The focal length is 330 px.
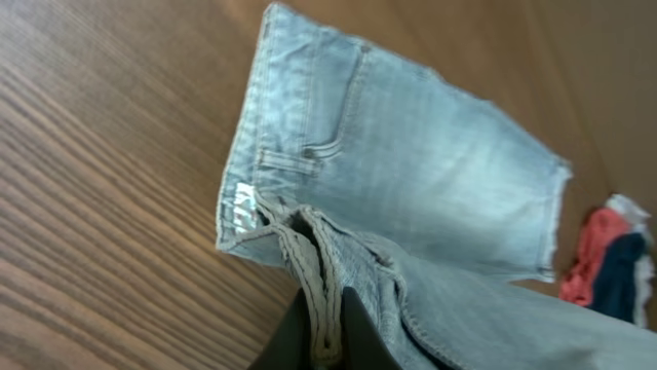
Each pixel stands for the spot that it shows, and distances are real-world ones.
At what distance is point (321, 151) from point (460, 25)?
0.24 metres

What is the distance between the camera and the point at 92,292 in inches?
7.89

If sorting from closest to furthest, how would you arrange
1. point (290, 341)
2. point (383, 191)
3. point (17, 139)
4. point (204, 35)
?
point (290, 341) < point (17, 139) < point (204, 35) < point (383, 191)

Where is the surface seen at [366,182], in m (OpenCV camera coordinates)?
(0.036, -0.003, 0.317)

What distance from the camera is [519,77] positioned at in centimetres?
45.8

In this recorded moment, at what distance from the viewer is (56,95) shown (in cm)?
18.9

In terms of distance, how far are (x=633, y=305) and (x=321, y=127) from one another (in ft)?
2.61

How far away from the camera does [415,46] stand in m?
0.34

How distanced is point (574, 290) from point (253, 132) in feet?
2.00

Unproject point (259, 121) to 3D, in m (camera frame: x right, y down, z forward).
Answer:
(-0.053, -0.049, 0.256)

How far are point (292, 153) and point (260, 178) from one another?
0.03 m

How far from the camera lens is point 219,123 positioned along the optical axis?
23.9 cm

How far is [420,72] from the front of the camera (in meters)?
0.35

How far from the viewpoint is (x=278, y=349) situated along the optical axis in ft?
0.20

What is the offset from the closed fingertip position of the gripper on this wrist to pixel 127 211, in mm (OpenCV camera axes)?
(-126, -18, 114)

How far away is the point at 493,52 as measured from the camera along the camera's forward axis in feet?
1.38

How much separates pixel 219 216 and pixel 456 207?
0.897 ft

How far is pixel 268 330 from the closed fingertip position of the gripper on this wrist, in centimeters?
19.3

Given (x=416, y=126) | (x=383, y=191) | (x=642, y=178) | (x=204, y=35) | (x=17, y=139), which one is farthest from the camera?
(x=642, y=178)

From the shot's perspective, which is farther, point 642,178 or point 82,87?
point 642,178

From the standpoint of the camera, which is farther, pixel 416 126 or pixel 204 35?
pixel 416 126

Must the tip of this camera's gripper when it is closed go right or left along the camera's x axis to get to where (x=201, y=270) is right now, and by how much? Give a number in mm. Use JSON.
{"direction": "left", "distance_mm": 89}

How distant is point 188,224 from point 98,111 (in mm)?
89

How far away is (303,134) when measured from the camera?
0.28 meters

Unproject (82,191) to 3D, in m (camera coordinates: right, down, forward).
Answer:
(-0.147, 0.003, 0.196)

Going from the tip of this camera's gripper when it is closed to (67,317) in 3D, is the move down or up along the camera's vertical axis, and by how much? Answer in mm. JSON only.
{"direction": "down", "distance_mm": 44}
